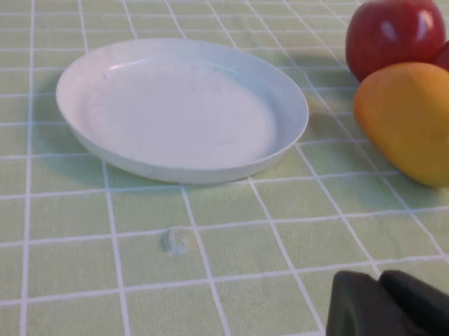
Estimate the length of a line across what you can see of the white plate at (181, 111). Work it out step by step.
Physical size ≈ 17.9 cm
Opposite edges: (56, 96), (305, 125)
Size in pixels = sqrt((305 - 56)^2 + (125 - 96)^2) = 251 px
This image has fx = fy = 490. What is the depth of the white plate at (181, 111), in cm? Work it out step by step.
Depth = focal length * physical size / size in pixels = 490 * 17.9 / 251 = 34.9 cm
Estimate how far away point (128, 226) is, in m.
0.290
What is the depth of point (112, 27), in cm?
49.4
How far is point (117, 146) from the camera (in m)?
0.344
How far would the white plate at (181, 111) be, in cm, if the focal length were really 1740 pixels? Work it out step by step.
Depth = focal length * physical size / size in pixels = 1740 * 17.9 / 251 = 124.1 cm
